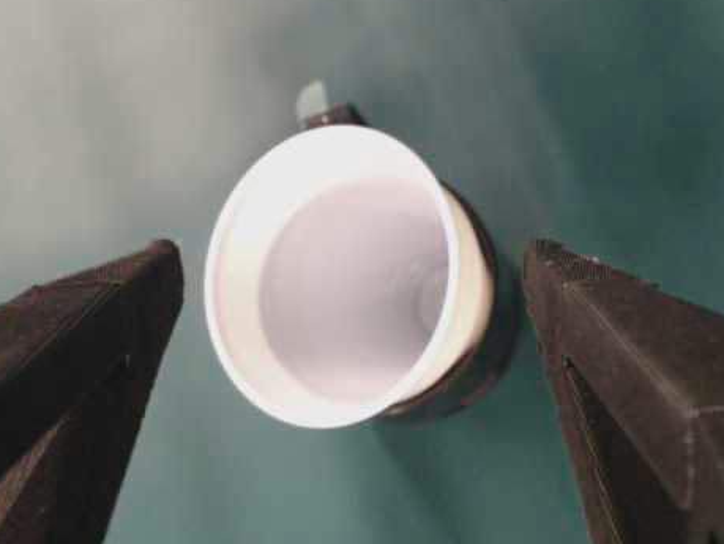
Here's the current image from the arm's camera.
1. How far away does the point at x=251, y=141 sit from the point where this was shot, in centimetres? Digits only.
38.7
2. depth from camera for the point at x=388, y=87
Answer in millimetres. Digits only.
375
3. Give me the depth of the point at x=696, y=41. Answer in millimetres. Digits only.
346
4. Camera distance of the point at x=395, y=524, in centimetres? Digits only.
34.3
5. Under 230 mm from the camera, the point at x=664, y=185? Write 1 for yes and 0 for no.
0
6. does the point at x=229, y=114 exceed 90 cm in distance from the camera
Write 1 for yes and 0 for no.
0
